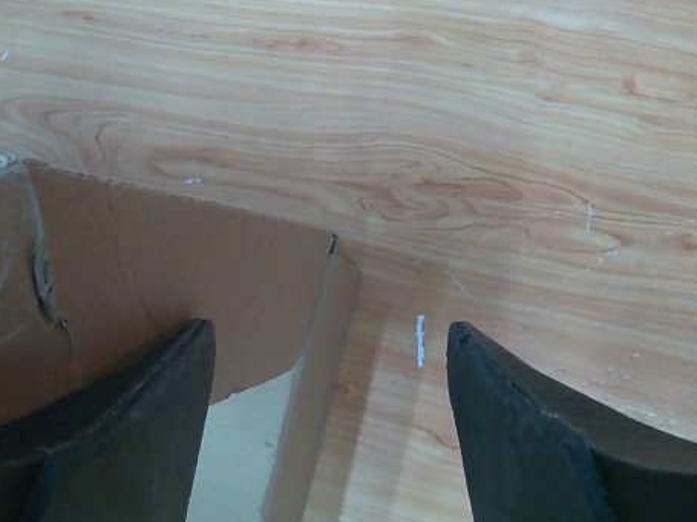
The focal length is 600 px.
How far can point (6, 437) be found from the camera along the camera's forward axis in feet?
0.252

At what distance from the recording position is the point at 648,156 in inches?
11.59

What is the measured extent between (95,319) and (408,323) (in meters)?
0.213

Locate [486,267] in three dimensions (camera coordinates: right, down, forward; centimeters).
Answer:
(6.9, 0.3, 30.2)

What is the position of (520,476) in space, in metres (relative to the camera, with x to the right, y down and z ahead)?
(0.026, 0.033, 0.092)

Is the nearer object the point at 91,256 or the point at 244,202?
the point at 91,256

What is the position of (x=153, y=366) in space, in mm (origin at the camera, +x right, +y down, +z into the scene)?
(-36, 20, 110)

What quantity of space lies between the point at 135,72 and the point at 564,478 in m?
0.353

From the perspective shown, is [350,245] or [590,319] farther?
[350,245]

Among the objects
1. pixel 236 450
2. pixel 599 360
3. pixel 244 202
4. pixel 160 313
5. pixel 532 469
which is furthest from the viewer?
pixel 244 202

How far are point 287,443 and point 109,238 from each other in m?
0.171

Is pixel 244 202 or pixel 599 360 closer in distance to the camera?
pixel 599 360

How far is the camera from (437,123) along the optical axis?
0.317 meters

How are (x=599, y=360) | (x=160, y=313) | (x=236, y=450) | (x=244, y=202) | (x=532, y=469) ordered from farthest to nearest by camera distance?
1. (x=244, y=202)
2. (x=236, y=450)
3. (x=599, y=360)
4. (x=160, y=313)
5. (x=532, y=469)

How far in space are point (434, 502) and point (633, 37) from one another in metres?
0.254

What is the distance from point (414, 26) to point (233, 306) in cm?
22.6

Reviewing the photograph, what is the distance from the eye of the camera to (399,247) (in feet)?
1.022

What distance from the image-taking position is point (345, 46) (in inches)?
13.13

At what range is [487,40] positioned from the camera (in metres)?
0.318

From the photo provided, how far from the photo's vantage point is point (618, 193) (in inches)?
11.60

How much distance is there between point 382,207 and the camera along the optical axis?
31.6 cm

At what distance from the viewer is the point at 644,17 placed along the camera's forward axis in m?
0.304

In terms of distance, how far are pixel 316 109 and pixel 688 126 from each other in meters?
0.190
